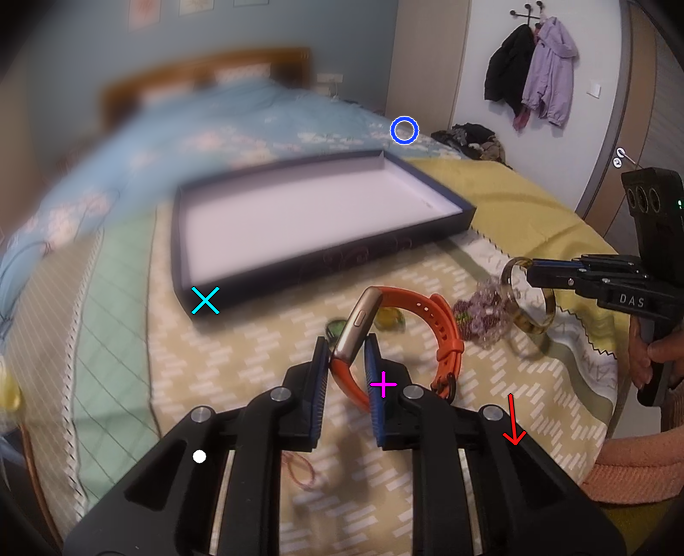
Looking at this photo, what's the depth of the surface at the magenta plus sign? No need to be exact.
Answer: 84 mm.
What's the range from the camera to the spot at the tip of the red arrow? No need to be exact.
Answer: 49 mm.
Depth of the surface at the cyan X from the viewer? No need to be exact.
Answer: 166 mm.
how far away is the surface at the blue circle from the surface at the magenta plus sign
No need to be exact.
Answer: 1103 mm.
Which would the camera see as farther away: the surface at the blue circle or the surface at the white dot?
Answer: The surface at the blue circle.
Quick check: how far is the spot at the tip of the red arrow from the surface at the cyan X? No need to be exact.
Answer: 187 mm.
